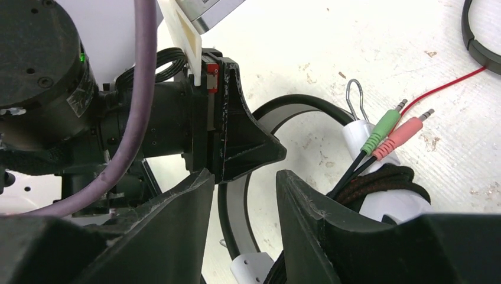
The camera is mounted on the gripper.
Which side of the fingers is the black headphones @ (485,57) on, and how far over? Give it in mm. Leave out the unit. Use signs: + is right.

+223

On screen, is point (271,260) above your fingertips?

no

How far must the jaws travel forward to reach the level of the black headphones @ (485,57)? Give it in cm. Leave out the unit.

12.8

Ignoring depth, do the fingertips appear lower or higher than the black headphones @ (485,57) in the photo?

lower

